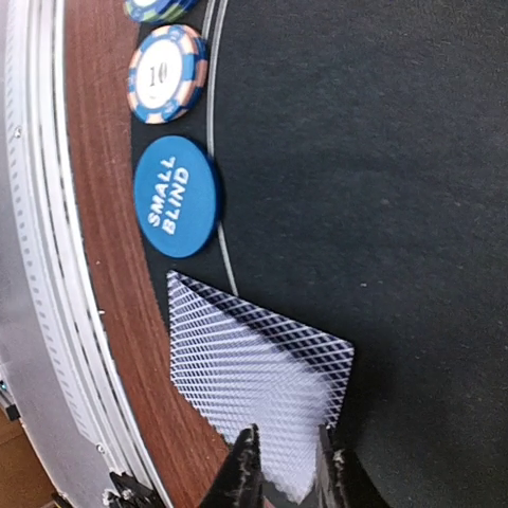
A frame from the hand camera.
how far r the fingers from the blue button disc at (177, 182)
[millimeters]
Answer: 99 millimeters
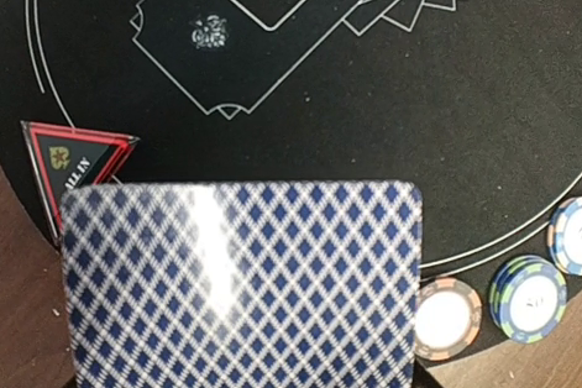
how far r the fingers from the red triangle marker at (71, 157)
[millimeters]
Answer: 146 millimeters
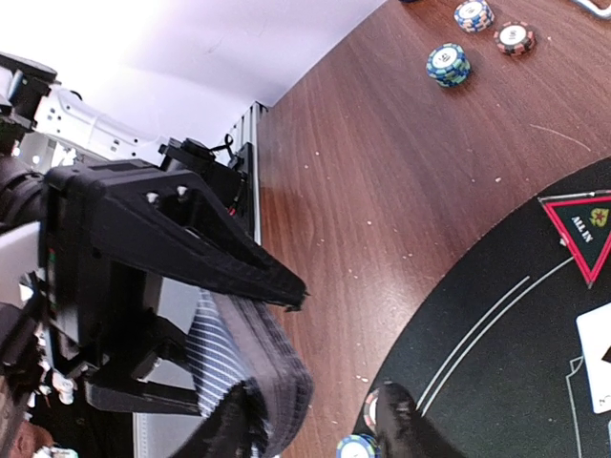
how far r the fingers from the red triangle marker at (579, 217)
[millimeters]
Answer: 193 millimeters
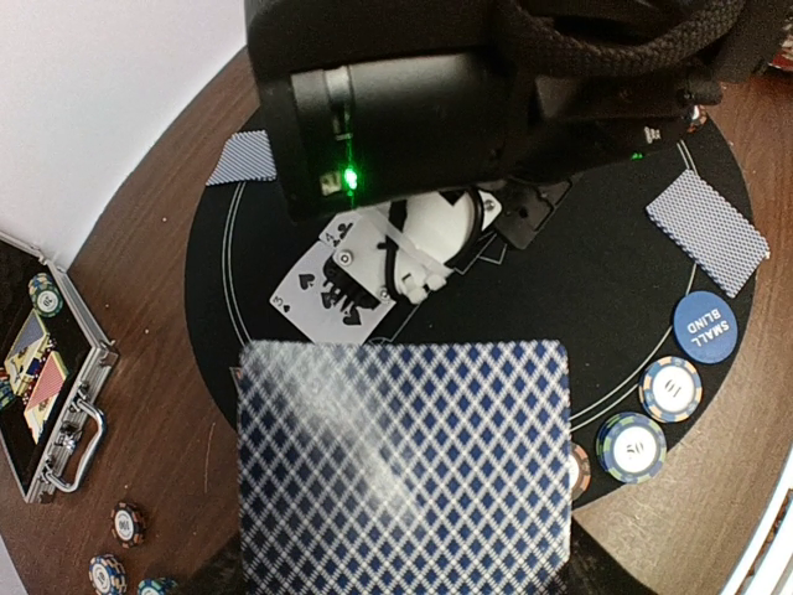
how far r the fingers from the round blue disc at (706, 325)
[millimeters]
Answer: 234 millimeters
